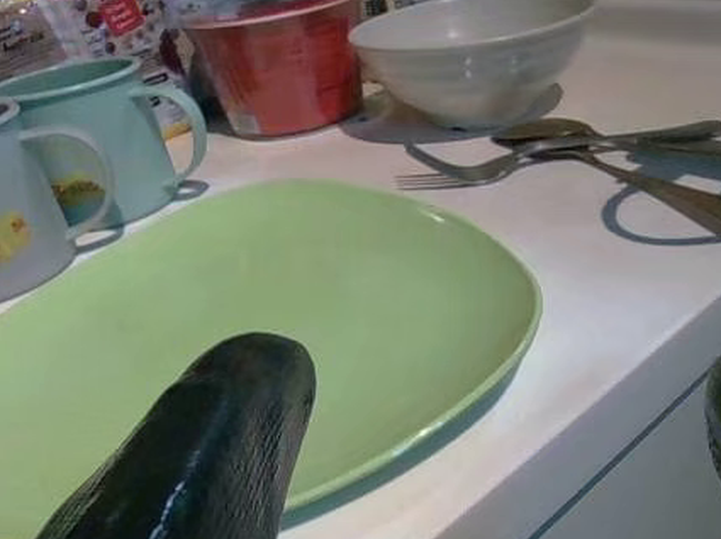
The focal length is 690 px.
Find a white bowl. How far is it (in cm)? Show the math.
Position in the image: (469, 58)
Opposite edges: (377, 77), (579, 44)
Size in pixels = √((579 - 377)² + (77 - 44)²) = 205 px
Real size ≈ 12.2 cm
Distance = focal length × real size / size in pixels = 690 × 12.2 / 205 = 41.1 cm
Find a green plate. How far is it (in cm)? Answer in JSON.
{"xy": [413, 309], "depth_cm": 27.6}
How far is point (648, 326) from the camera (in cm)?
25.3
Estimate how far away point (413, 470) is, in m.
0.20
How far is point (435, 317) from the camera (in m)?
0.27
